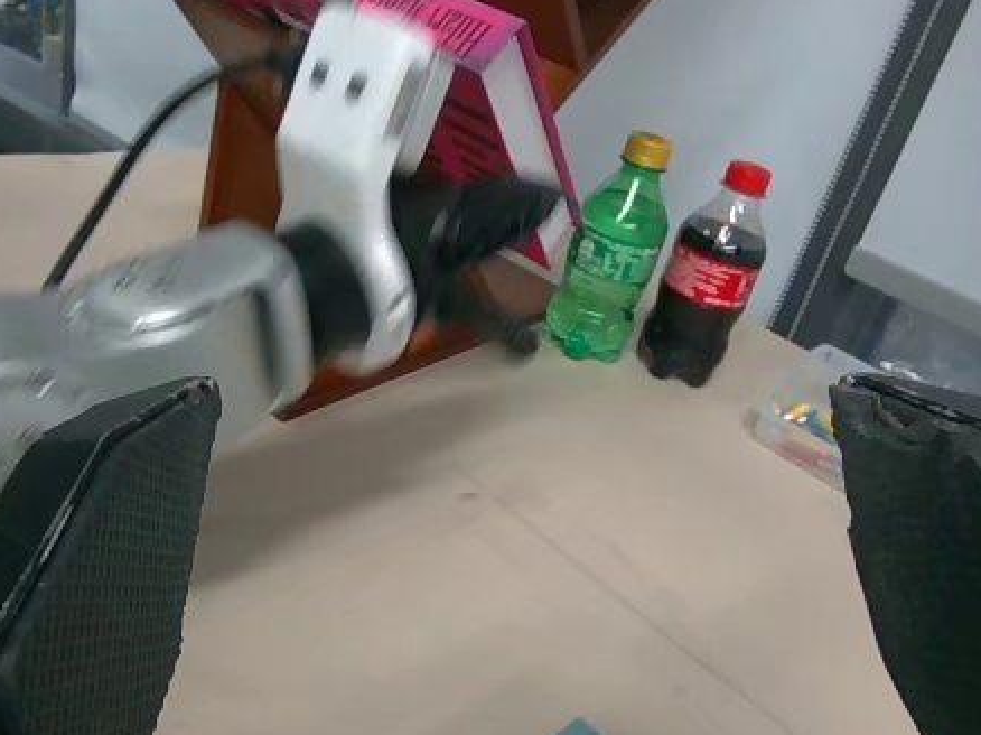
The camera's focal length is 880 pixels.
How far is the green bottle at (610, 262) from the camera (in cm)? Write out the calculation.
Real span ≈ 15.7 cm
Opposite edges: (577, 356), (656, 135)
Apparent span = √((656 − 577)² + (356 − 135)²) = 235 px
Depth = focal length × real span ÷ apparent span = 880 × 15.7 ÷ 235 = 58.8 cm
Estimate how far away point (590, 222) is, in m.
0.586
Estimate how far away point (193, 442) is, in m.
0.095
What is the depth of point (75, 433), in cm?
7.8
